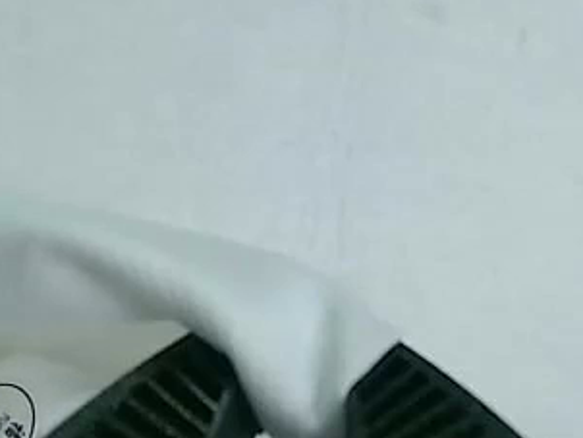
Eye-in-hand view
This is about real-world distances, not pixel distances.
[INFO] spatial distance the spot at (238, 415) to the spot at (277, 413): 0.6 centimeters
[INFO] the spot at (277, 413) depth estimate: 12.3 centimeters
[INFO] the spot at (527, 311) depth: 30.7 centimeters
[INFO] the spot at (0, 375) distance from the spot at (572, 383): 18.6 centimeters
